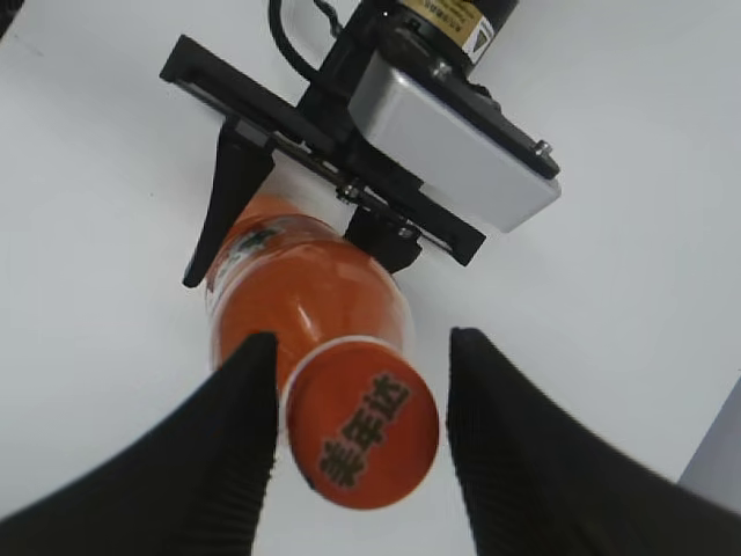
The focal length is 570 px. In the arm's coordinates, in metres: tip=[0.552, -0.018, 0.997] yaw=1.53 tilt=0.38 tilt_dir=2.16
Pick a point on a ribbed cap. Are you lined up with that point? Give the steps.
Ribbed cap: at (361, 437)
Spot straight below the gripper: (367, 377)
Error right in the image ≈ -0.007 m
Error up in the image ≈ -0.004 m
Image right, in the arm's axes = (cos(yaw), sin(yaw)) = (cos(1.53), sin(1.53)) = (0.041, 0.999)
Image up, in the arm's axes = (-sin(yaw), cos(yaw)) = (-0.999, 0.041)
Move = error right · image right + error up · image up = -0.007 · (0.041, 0.999) + (-0.004) · (-0.999, 0.041) = (0.004, -0.007) m
Goal = tip + move = (0.552, -0.018) + (0.004, -0.007) = (0.556, -0.025) m
Distance to move = √(0.004² + (-0.007)²) = 0.008 m
Lined up (within 0.02 m)? 0.008 < 0.02, so yes
